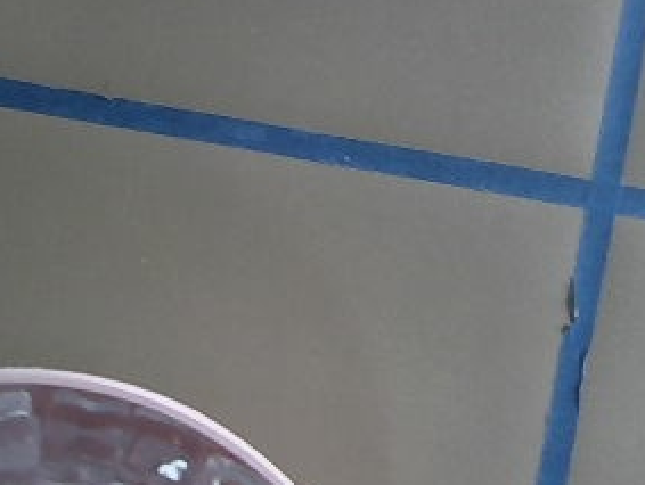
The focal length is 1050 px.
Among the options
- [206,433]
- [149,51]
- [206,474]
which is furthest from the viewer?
[149,51]

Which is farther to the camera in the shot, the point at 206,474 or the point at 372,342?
the point at 372,342

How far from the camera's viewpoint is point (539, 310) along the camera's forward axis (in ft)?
1.207

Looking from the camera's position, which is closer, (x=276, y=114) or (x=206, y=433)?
(x=206, y=433)

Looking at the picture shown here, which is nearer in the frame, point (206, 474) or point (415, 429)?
point (206, 474)

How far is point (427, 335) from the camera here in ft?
1.201

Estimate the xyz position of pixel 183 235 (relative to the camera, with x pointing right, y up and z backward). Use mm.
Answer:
(-48, 2, -359)

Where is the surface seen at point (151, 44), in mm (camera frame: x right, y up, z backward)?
(-59, 68, -354)

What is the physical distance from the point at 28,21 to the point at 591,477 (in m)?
0.247

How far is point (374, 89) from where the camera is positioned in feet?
1.179

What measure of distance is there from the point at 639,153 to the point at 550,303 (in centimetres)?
6.0

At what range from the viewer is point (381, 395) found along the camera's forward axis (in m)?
0.367

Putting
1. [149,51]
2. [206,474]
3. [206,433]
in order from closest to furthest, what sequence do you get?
[206,433]
[206,474]
[149,51]

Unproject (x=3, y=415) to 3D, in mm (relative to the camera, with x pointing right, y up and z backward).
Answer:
(-94, -51, -310)

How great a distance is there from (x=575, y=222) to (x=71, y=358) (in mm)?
178

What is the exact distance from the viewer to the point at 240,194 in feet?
1.179

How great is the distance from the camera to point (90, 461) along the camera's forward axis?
1.032 ft

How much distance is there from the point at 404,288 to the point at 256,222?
0.181 ft

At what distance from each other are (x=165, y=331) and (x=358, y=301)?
2.63 inches

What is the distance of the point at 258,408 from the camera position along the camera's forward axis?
1.195ft

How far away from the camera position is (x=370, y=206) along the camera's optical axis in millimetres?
362

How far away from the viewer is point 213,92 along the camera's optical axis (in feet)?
1.169

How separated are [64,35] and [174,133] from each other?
0.166 ft
